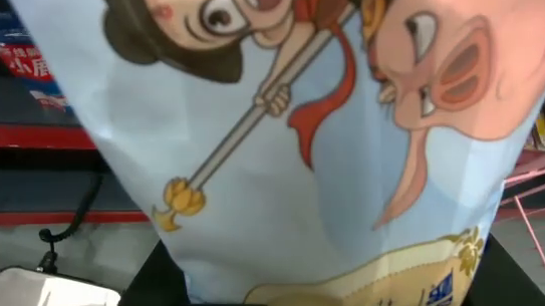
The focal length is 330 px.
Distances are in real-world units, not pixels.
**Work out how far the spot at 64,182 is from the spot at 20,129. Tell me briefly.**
Close to 15.1 in.

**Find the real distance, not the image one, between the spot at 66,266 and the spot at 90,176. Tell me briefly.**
Just about 9.9 in.

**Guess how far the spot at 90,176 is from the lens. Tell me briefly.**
37.5 in.

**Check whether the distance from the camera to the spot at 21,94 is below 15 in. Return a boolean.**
False

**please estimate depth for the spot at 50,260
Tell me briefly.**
Roughly 31.8 in.

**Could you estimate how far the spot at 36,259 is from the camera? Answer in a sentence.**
The depth is 35.3 in.

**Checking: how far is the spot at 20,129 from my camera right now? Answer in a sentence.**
I'd say 23.5 in.

